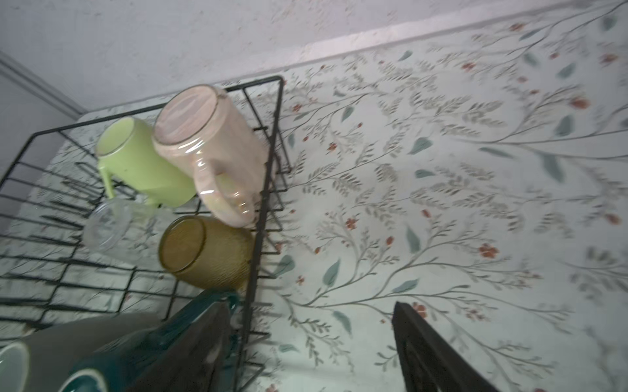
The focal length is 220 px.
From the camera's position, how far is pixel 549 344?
182 mm

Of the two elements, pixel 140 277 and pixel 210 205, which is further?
pixel 140 277

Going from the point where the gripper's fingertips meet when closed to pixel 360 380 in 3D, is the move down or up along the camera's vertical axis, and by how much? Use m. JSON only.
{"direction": "down", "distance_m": 0.115}

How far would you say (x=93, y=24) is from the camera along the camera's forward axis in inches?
17.17

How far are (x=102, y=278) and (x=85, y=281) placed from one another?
0.113 feet

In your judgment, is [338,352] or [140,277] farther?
[140,277]

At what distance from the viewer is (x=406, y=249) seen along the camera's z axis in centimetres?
24.1

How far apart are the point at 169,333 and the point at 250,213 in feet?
0.38

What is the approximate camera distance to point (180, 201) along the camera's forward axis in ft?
1.05

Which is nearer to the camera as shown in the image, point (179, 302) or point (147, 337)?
point (147, 337)

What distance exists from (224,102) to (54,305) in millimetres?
425

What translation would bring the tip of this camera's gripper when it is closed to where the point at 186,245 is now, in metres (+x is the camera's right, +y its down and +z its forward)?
(-0.116, -0.005, 0.107)

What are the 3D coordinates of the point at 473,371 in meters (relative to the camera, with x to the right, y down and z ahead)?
(0.045, 0.046, 0.061)

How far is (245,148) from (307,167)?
0.11m

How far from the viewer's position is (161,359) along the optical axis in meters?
0.06

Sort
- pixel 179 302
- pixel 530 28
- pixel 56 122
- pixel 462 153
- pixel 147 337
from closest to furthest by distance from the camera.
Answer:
pixel 147 337 < pixel 462 153 < pixel 179 302 < pixel 530 28 < pixel 56 122

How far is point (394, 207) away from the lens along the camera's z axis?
0.26 meters

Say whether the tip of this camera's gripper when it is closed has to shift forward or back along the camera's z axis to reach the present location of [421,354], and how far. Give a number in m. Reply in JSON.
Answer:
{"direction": "back", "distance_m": 0.021}

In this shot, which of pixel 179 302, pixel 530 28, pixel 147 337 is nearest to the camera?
pixel 147 337

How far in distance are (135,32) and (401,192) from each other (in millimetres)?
585

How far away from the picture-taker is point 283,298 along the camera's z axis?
0.26m

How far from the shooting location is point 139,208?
25.6 cm

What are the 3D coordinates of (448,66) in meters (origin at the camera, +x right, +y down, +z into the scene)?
(0.206, -0.176, 0.328)

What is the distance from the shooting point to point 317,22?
40.6cm

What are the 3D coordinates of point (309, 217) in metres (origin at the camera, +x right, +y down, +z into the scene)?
(-0.002, 0.031, 0.289)

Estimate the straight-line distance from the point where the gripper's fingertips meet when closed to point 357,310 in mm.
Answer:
157

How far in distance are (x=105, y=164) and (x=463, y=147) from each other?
1.399 feet
